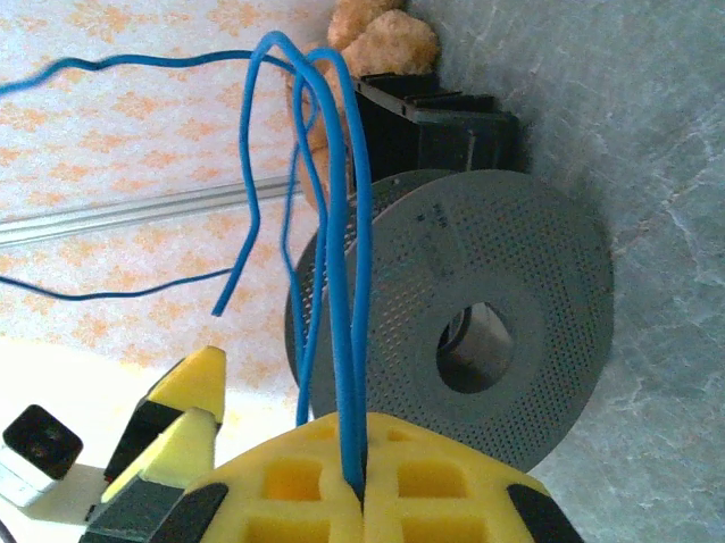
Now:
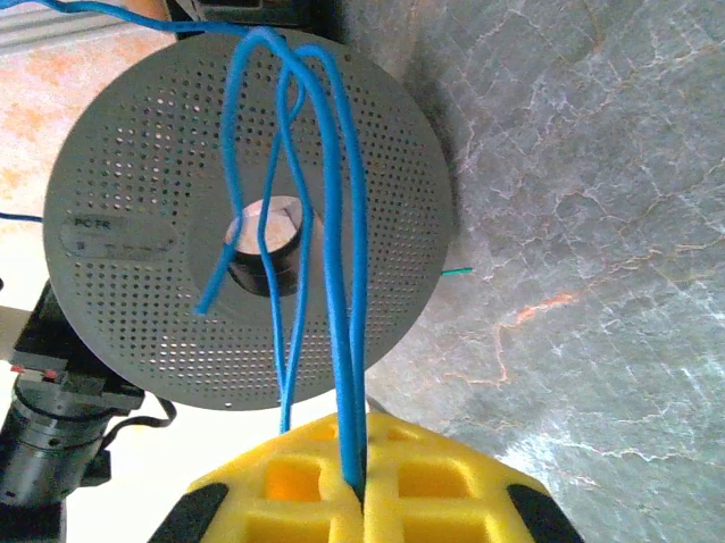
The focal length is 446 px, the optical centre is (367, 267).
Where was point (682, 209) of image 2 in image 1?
out of view
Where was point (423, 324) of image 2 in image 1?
hidden
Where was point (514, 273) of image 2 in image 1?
[678, 511]
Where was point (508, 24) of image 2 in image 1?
[685, 328]
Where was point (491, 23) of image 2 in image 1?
[668, 321]
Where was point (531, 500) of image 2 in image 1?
on the gripper
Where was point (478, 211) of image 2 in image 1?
[640, 447]
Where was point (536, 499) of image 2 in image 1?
on the gripper
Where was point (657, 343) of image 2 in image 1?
out of view
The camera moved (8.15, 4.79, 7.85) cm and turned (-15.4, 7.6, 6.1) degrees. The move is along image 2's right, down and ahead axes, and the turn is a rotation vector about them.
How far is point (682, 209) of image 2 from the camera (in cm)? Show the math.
In image 1: out of view, so can't triangulate
Depth by eye: about 14.9 cm
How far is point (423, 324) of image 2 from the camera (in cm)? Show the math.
In image 1: hidden, so can't triangulate
Depth by eye: about 37.8 cm
